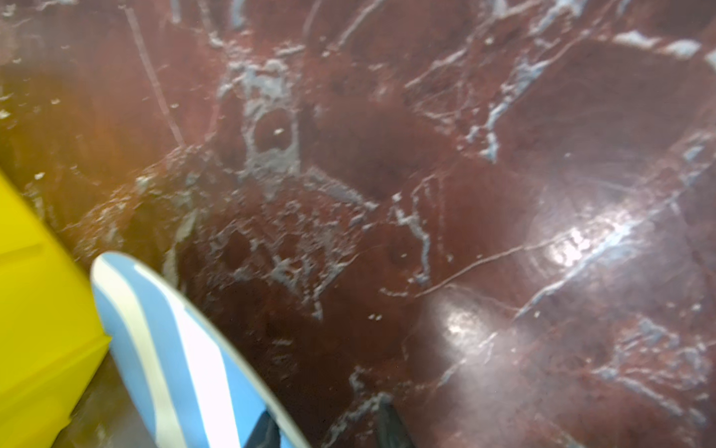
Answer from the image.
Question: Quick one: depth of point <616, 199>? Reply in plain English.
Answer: 11.0 cm.

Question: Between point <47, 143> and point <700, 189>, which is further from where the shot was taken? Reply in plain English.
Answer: Point <47, 143> sits farther back.

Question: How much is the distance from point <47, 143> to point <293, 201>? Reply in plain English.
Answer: I get 16.0 cm.

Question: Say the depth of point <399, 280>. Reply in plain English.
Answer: Its depth is about 13.6 cm.

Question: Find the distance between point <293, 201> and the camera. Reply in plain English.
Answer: 14.1 cm from the camera.

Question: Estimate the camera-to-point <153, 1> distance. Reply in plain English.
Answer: Point <153, 1> sits about 13.8 cm away.

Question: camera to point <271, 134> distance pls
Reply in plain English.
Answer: 13.7 cm or so.

